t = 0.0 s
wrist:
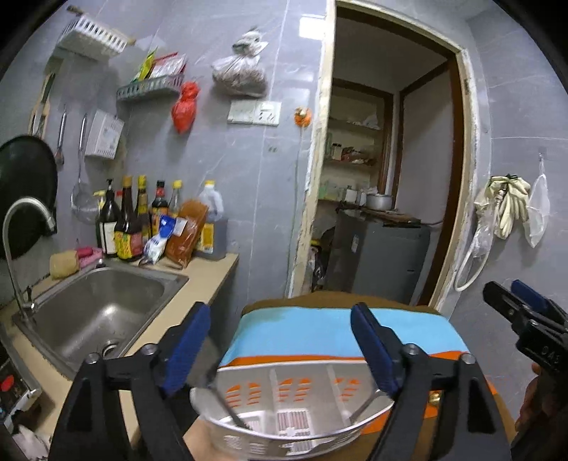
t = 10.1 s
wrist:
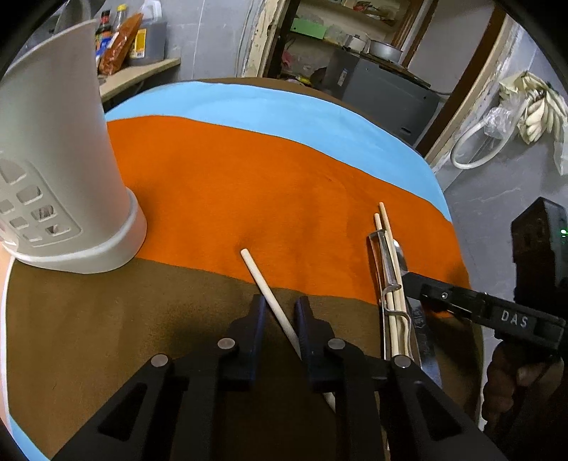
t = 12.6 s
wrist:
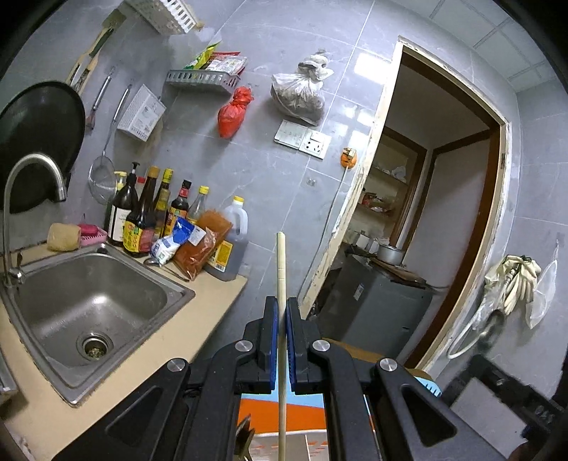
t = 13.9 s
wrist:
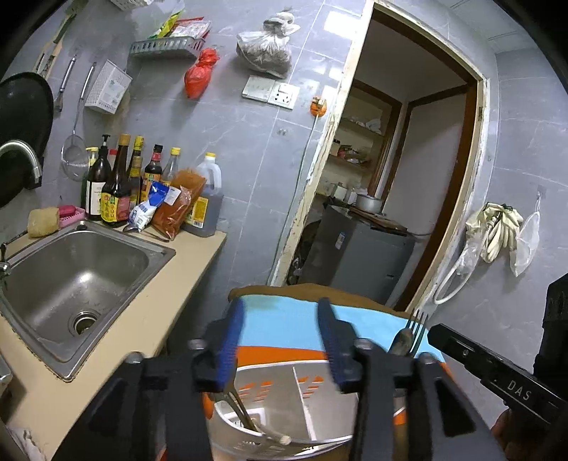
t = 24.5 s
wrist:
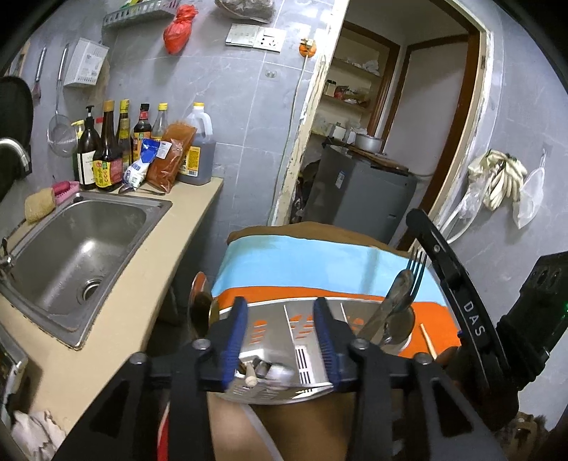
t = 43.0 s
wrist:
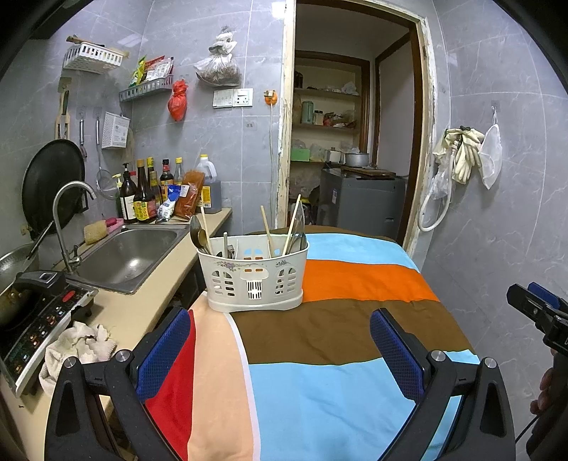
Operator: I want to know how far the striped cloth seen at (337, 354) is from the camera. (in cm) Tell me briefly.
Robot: Approximately 30.2 cm.
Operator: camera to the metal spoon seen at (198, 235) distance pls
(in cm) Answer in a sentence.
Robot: I'd estimate 34.0 cm.
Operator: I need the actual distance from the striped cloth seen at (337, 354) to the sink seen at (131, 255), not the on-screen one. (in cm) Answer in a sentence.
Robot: It comes to 84.1 cm.
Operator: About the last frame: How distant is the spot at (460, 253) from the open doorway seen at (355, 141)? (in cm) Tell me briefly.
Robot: Best guess: 168.3 cm.
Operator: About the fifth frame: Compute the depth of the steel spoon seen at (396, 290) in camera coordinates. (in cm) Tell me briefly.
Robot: Maybe 18.3 cm.
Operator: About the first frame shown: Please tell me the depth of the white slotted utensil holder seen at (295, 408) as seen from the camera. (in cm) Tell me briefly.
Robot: Approximately 21.1 cm.
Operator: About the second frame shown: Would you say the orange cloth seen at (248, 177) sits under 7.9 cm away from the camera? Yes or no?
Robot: no
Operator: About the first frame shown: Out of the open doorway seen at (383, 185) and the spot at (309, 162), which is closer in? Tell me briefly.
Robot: Looks like the spot at (309, 162).
